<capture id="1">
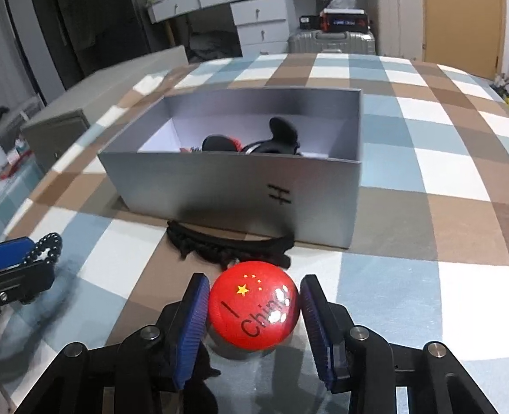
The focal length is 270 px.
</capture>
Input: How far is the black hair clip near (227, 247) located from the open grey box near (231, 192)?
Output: 0.033 meters
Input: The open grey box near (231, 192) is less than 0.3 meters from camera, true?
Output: Yes
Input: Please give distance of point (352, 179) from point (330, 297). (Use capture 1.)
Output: 0.065 meters
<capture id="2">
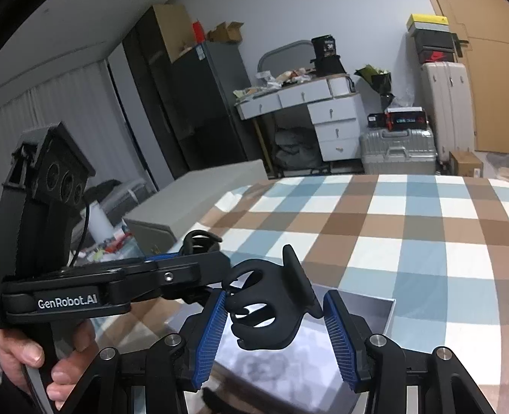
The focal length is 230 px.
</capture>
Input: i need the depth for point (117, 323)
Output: 0.311 meters
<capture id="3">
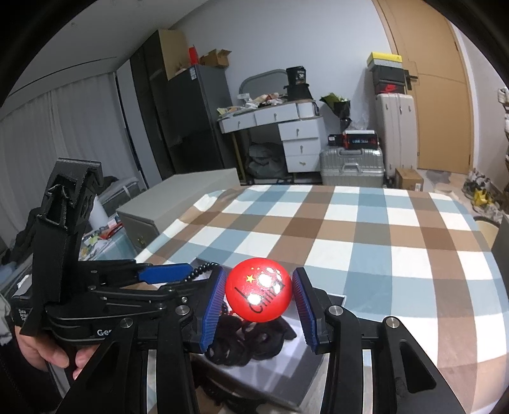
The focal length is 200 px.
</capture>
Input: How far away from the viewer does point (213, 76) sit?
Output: 1.681 meters
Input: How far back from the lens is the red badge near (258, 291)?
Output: 0.112 meters
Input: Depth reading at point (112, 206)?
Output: 1.312 meters
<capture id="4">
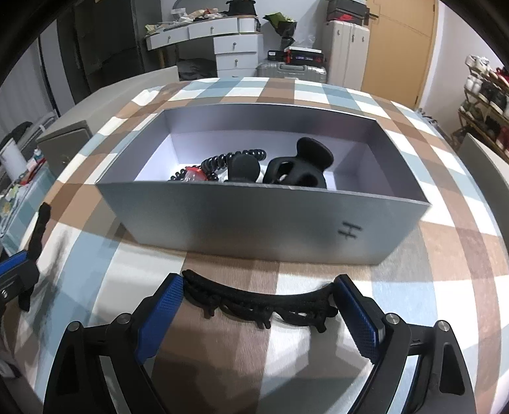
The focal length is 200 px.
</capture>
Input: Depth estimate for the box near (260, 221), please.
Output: 0.097 meters
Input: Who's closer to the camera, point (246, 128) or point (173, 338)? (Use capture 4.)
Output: Point (173, 338)
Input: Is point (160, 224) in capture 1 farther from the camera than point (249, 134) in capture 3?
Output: No
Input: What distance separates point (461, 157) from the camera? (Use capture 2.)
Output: 0.931 meters
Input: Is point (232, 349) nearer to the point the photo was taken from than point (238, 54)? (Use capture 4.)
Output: Yes
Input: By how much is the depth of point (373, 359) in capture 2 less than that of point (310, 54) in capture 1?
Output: 0.424 meters
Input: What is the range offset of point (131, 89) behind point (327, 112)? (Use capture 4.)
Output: 0.213 meters
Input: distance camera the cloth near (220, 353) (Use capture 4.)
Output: 0.089 meters
